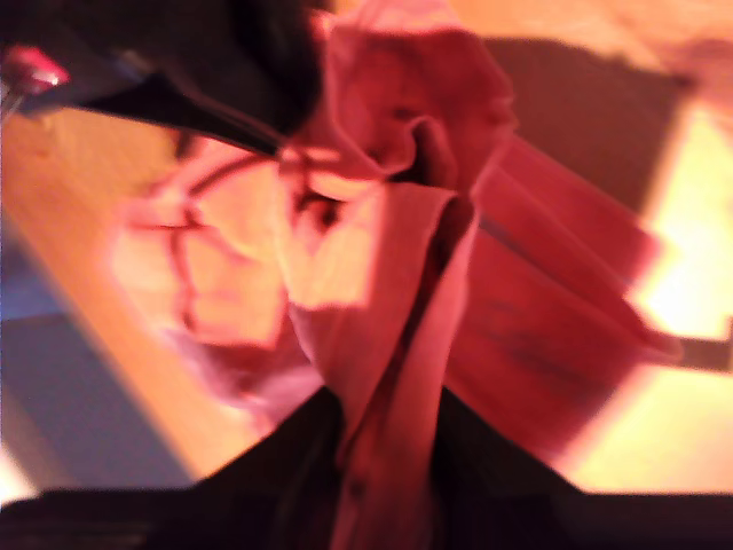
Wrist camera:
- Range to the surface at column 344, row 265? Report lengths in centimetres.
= 11.2
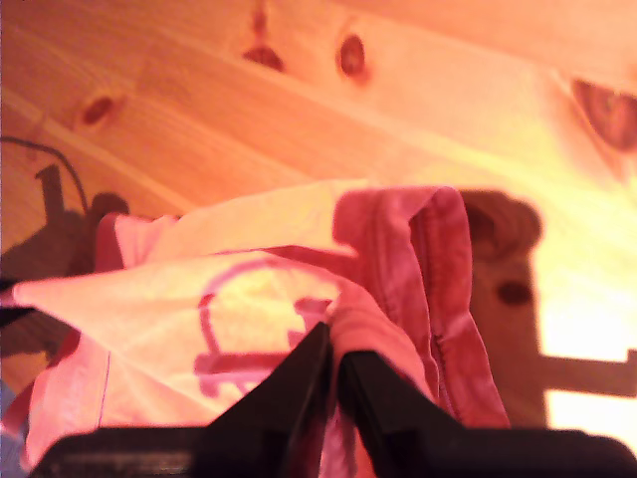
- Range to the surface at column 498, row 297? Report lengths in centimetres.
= 21.0
